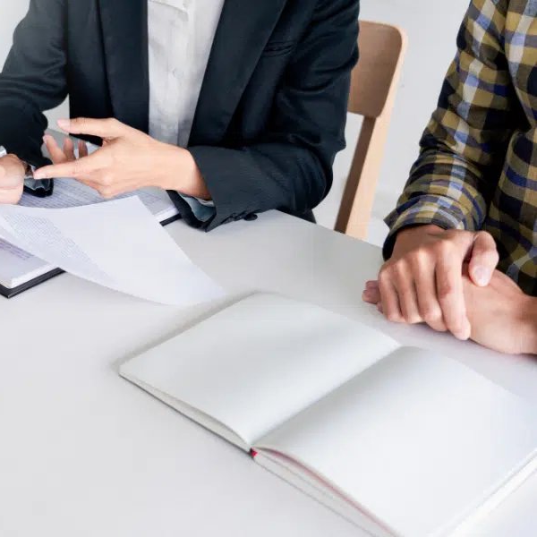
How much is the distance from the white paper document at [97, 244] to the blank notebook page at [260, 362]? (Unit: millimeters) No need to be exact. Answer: 184
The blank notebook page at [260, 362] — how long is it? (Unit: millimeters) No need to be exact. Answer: 199
